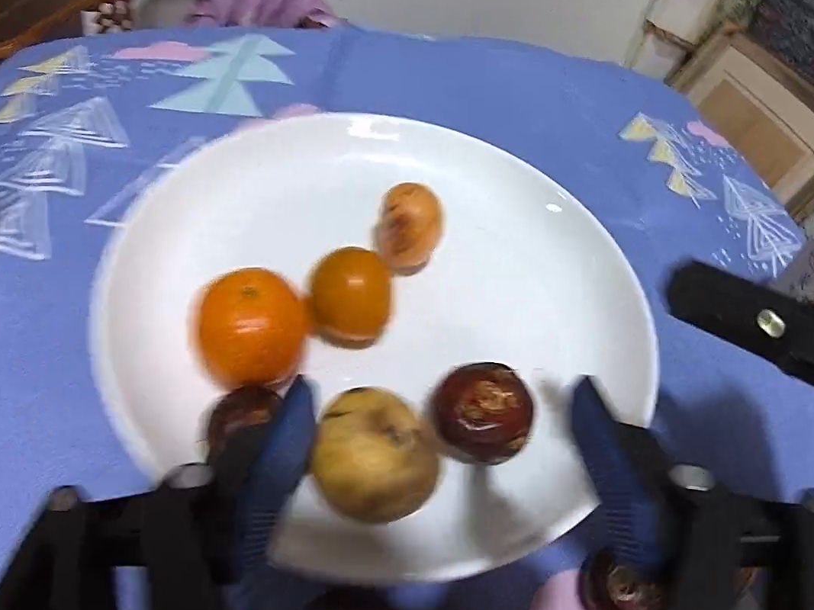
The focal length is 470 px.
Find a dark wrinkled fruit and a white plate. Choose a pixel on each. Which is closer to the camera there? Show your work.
Dark wrinkled fruit: pixel (484, 403), depth: about 16.9 cm
White plate: pixel (526, 283), depth: about 25.3 cm
Compare the depths: 16.9 < 25.3
Answer: dark wrinkled fruit
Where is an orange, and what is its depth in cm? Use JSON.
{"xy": [250, 317], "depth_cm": 15.4}
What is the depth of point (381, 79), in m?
0.37
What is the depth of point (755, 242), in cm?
36.7
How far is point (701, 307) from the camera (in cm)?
11.8
